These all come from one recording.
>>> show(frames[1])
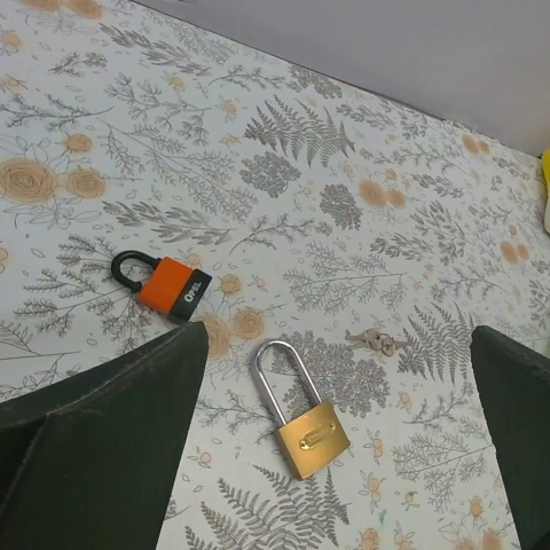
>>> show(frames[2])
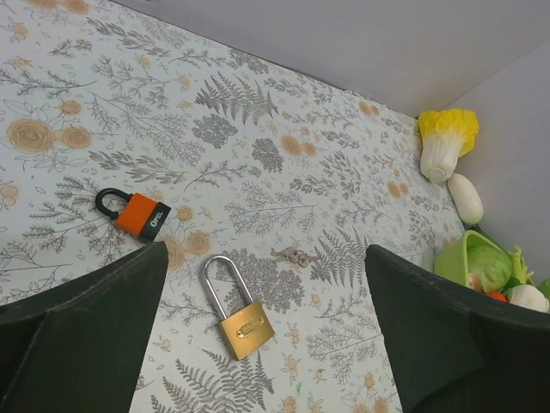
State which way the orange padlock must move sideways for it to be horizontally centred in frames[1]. Right.
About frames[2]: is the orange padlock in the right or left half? Left.
